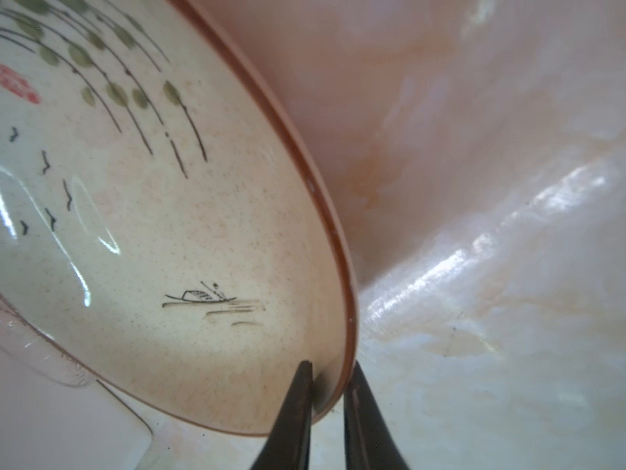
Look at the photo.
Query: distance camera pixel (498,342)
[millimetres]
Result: 98 mm
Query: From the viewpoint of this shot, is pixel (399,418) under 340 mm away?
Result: yes
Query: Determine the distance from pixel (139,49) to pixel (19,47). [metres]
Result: 0.050 m
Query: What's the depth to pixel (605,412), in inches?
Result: 3.8 in
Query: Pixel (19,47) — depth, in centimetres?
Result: 9.1 cm
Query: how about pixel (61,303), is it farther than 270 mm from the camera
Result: no
